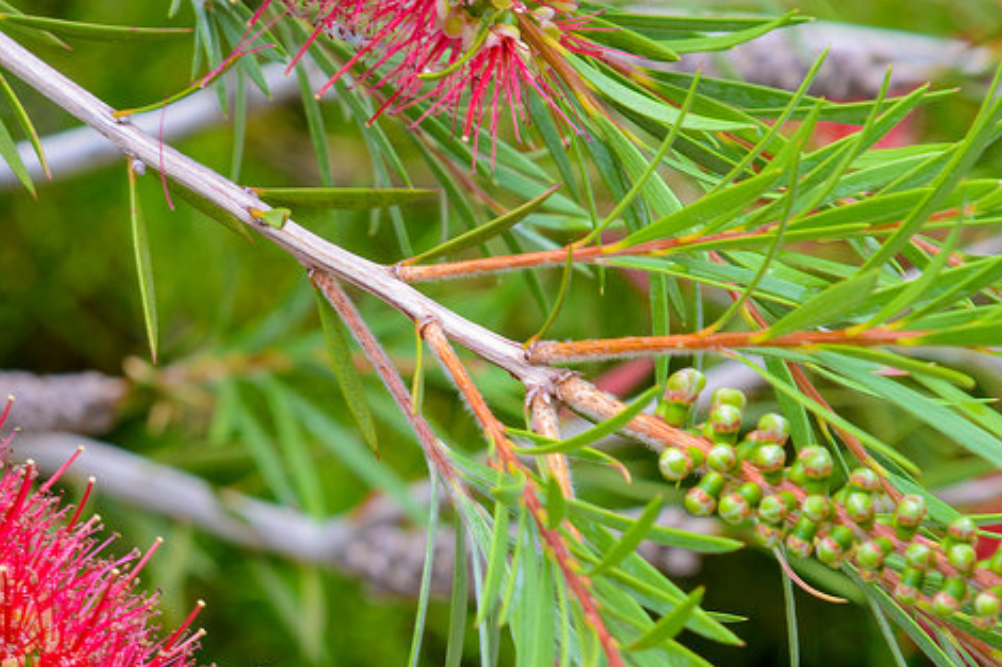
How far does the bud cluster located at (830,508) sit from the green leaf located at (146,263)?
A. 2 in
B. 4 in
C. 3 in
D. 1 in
B. 4 in
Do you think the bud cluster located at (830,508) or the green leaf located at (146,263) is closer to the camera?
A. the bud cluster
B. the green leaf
A. the bud cluster
